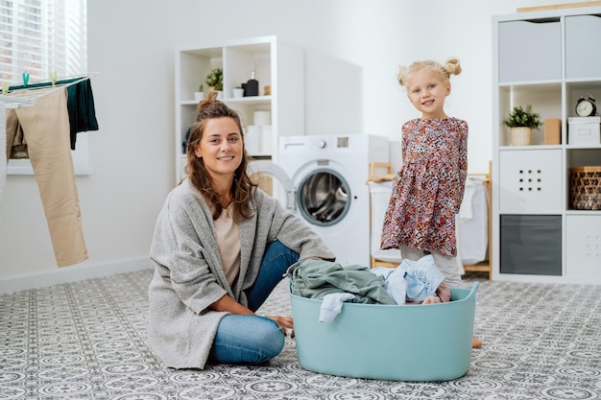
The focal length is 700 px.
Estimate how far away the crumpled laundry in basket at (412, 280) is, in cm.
193.8
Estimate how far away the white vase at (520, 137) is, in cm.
402.7
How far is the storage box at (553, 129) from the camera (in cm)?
396.7
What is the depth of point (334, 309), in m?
1.82
